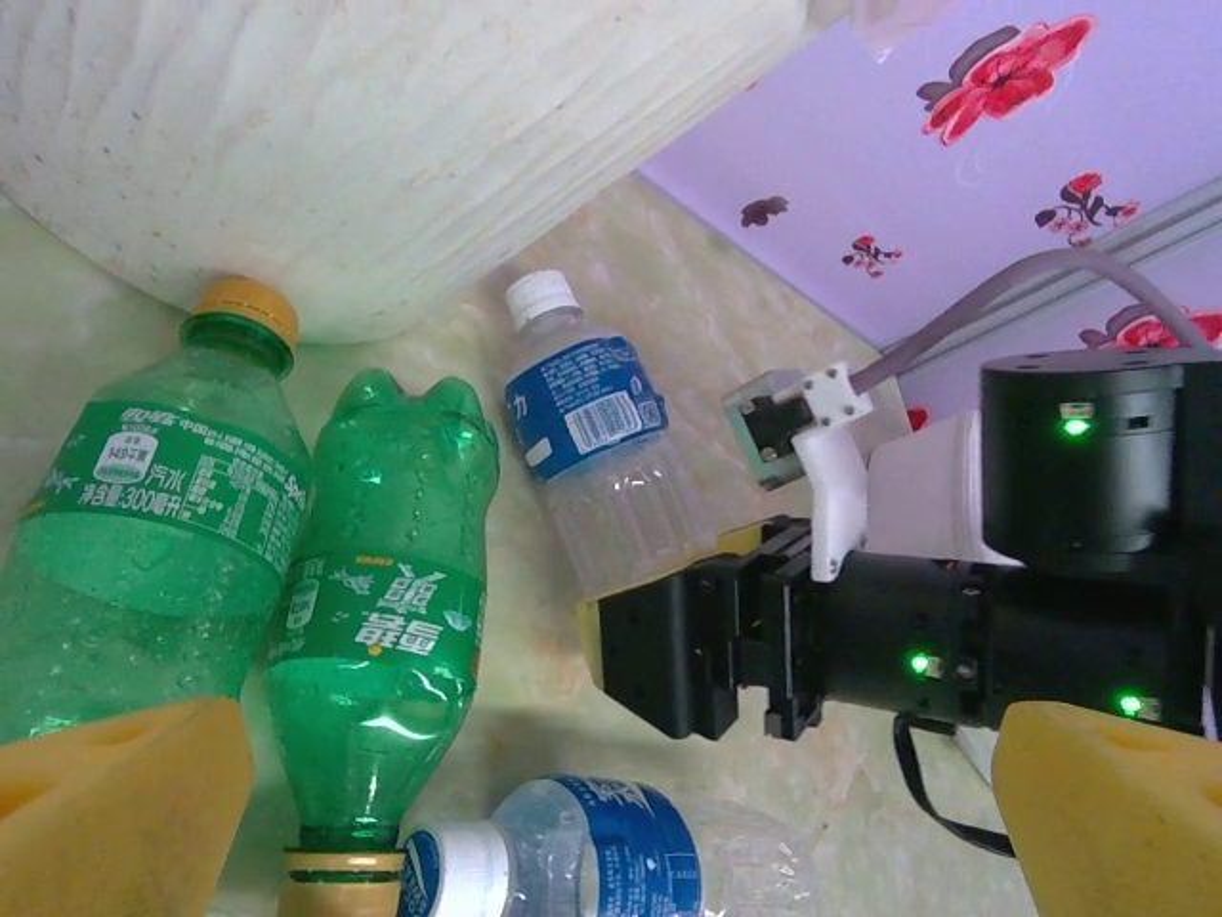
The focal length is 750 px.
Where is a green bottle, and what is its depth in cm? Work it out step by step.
Pixel: (379, 621)
Edge pixels: (274, 634), (475, 658)
Apparent span = √((475 - 274)² + (658 - 634)²) = 202 px
True span ≈ 5.6 cm
Depth = focal length × true span / apparent span = 750 × 5.6 / 202 = 20.8 cm
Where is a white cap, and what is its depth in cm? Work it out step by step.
Pixel: (541, 291)
Edge pixels: (509, 307), (568, 284)
Apparent span = √((568 - 509)² + (307 - 284)²) = 63 px
True span ≈ 2.9 cm
Depth = focal length × true span / apparent span = 750 × 2.9 / 63 = 34.5 cm
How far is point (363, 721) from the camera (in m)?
0.198
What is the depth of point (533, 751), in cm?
29.0
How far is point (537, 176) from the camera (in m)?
0.219
